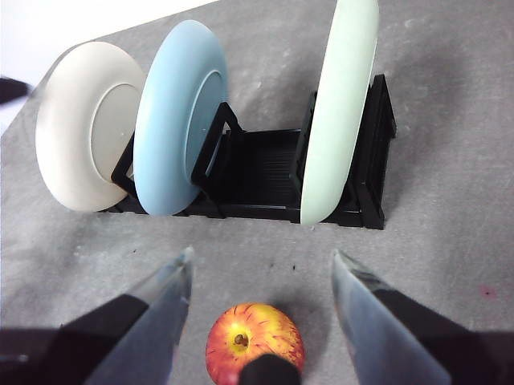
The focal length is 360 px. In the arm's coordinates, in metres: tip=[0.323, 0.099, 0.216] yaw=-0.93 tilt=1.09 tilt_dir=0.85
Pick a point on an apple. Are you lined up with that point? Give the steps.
Apple: at (250, 330)
Going straight down, the gripper lands at: (360, 378)
Offset right in the image: about -0.066 m
Offset up in the image: about 0.024 m
Image right, in the arm's axes = (cos(yaw), sin(yaw)) = (cos(-0.93), sin(-0.93)) = (0.598, -0.802)
Image up, in the arm's axes = (-sin(yaw), cos(yaw)) = (0.802, 0.598)
Move = offset right * image right + offset up * image up = -0.066 * (0.598, -0.802) + 0.024 * (0.802, 0.598) = (-0.020, 0.067) m
New position = tip + move = (0.323, 0.099) + (-0.020, 0.067) = (0.303, 0.166) m
Distance to move = sqrt((-0.020)^2 + 0.067^2) = 0.070 m
Lined up (within 0.02 m)? 0.070 >= 0.02, so no
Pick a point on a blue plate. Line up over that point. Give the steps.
Blue plate: at (185, 90)
Going straight down, the gripper lands at: (360, 378)
Offset right in the image: about -0.082 m
Offset up in the image: about 0.187 m
Image right, in the arm's axes = (cos(yaw), sin(yaw)) = (cos(-0.93), sin(-0.93)) = (0.598, -0.802)
Image up, in the arm's axes = (-sin(yaw), cos(yaw)) = (0.802, 0.598)
Move = offset right * image right + offset up * image up = -0.082 * (0.598, -0.802) + 0.187 * (0.802, 0.598) = (0.101, 0.178) m
New position = tip + move = (0.323, 0.099) + (0.101, 0.178) = (0.424, 0.277) m
Distance to move = sqrt(0.101^2 + 0.178^2) = 0.205 m
Lined up already (within 0.02 m)? 0.205 >= 0.02, so no
